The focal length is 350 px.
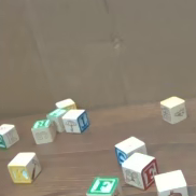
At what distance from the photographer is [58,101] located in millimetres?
704

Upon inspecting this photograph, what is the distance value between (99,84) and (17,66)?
16.6 centimetres

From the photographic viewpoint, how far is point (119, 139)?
1.763 ft

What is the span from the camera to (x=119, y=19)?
600mm

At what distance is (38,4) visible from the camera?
24.78 inches

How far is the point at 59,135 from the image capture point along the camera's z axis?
604 mm

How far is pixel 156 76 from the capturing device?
0.623 m

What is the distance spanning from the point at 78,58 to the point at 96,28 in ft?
0.223

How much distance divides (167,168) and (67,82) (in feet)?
1.006

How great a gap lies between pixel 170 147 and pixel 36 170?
19.1cm

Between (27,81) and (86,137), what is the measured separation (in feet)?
0.667

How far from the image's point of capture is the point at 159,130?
0.533m

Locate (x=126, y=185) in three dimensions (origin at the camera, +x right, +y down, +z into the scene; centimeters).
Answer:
(3.6, 10.8, 42.4)

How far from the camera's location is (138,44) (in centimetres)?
60.9

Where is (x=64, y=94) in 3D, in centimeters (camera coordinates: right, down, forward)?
(-6.5, -0.7, 69.2)

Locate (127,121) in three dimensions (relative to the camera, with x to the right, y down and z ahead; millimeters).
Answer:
(51, 40, 592)

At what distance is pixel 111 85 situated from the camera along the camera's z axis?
0.656m

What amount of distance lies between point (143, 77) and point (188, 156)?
8.59 inches
